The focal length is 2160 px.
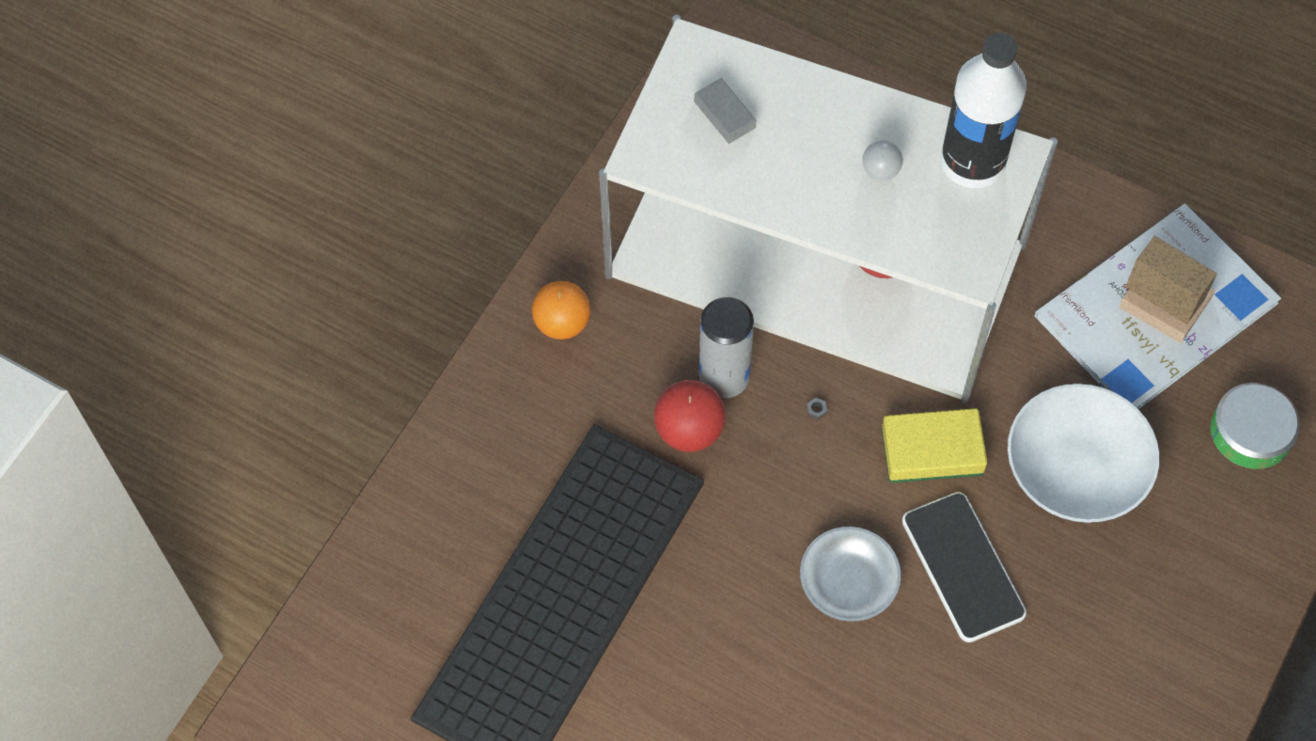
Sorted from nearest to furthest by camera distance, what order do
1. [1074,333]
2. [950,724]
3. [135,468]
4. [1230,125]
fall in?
[950,724], [1074,333], [135,468], [1230,125]

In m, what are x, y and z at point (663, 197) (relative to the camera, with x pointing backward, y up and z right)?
(-2.122, 0.170, 0.005)

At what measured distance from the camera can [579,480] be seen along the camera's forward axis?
2.195 m

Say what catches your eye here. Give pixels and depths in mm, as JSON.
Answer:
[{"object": "phone", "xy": [963, 567], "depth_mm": 2161}, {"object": "sponge", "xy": [933, 445], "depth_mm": 2196}]

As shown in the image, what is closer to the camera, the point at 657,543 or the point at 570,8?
the point at 657,543

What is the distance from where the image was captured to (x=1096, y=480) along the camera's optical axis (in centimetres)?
220.6

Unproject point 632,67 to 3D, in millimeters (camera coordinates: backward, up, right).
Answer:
(-3471, 487, -42)

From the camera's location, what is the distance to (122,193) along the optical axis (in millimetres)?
3373

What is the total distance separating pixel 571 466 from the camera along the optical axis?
7.234 ft

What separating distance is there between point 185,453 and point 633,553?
122.1 cm

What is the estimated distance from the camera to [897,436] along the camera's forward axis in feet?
7.219

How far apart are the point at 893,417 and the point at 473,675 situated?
501 millimetres

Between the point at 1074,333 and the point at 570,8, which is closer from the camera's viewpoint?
the point at 1074,333

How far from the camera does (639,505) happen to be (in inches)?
85.94

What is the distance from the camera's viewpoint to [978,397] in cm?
225.2

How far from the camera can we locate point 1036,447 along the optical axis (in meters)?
2.219

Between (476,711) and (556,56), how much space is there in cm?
162.2

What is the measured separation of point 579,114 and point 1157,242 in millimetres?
1393
